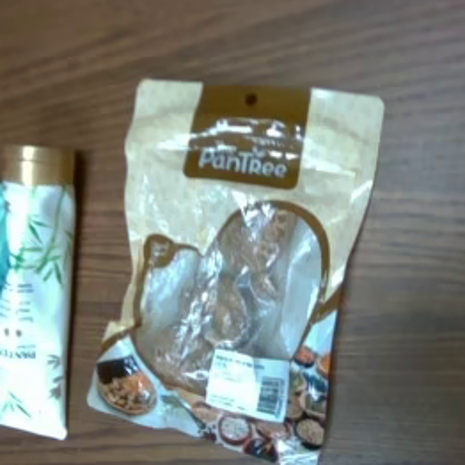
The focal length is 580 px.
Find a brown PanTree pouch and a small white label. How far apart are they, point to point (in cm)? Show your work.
Brown PanTree pouch: at (251, 157), depth ≈ 35.1 cm
Small white label: at (247, 387), depth ≈ 35.0 cm
Offset across the image ≈ 14.0 cm
Depth offset = 35.1 - 35.0 = 0.1 cm
Straight-line distance = sqrt(offset across the image^2 + depth offset^2) = sqrt(14.0^2 + 0.1^2) = 14.0 cm
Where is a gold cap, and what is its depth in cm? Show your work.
Position in the image: (38, 165)
Edges: (4, 165), (73, 165)
Apparent size = 73 - 4 = 69 px
Physical size ≈ 4.5 cm
Distance from the camera = focal length * physical size / apparent size = 580 * 4.5 / 69 = 37.8 cm
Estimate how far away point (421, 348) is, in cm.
34.4
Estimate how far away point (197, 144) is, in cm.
35.7
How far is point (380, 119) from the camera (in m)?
0.35
